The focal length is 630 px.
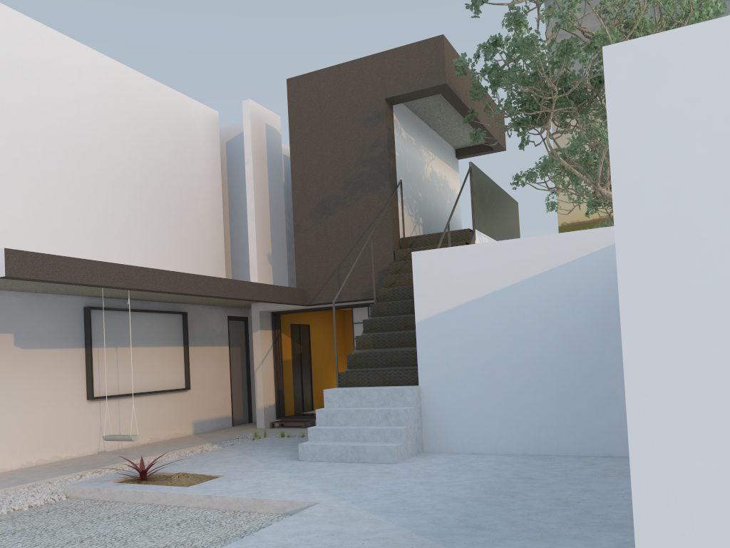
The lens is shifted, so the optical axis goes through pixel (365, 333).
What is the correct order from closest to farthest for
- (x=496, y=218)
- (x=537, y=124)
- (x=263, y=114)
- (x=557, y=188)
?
(x=537, y=124) < (x=557, y=188) < (x=496, y=218) < (x=263, y=114)

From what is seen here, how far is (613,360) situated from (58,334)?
269 inches

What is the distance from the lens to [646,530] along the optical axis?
92.3 inches

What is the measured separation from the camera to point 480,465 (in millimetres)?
6016

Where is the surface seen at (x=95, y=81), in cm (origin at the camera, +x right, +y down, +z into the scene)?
(-391, -365, 913)

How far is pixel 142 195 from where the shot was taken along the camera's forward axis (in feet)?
32.2

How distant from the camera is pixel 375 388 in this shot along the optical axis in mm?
7113

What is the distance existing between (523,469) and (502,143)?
8202 mm

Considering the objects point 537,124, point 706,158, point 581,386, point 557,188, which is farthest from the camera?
point 557,188

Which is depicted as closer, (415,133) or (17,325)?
(17,325)

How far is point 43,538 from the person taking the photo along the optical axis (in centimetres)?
462

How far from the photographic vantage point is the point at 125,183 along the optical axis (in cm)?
951

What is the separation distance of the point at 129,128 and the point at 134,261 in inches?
81.0

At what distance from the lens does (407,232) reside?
33.2ft

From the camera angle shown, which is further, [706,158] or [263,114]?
[263,114]

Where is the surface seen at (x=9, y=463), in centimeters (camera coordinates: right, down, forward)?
(-429, 157, 761)

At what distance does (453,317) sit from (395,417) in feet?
4.13

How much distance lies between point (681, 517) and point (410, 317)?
19.4 feet

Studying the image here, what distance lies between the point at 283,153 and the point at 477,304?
8.21 metres

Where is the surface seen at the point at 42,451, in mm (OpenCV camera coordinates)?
(-4106, 1497, 8010)

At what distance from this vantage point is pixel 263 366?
36.1 feet

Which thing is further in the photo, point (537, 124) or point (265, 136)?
point (265, 136)

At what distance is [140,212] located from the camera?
976 centimetres
